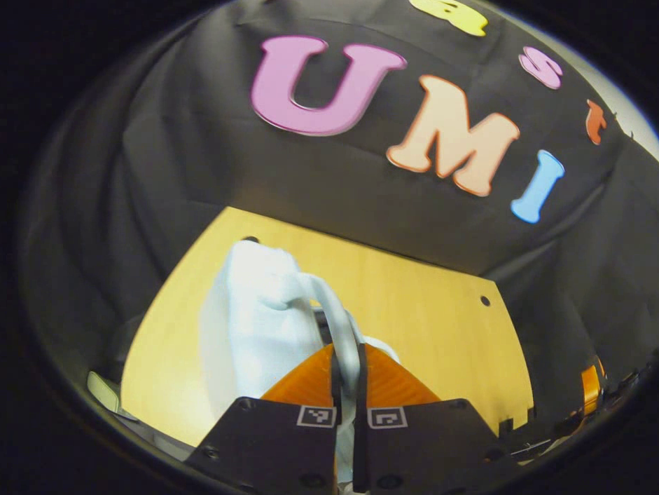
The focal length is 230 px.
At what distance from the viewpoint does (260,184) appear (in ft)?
1.91

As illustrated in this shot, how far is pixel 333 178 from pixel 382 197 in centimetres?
13.5

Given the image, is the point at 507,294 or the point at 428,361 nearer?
the point at 428,361

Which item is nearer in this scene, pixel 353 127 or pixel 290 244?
pixel 353 127

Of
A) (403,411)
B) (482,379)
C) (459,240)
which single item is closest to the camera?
(403,411)

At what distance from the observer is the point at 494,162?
0.41 meters

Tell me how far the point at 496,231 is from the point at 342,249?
497mm

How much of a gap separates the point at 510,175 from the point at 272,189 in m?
0.67

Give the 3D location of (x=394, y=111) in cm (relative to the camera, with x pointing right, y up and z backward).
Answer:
(12.9, 33.2, -38.3)

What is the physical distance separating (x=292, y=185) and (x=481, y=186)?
1.654 feet

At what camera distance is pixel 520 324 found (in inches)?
25.37

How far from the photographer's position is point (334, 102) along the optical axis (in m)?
0.38

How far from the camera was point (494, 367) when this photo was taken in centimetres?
41.1

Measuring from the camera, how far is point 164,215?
2.221 feet

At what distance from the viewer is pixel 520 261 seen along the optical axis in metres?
0.63

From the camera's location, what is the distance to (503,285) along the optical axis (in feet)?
2.33

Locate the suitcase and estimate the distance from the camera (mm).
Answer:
(255, 313), 176 mm

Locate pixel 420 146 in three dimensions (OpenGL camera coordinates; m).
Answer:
(0.198, 0.261, -0.429)
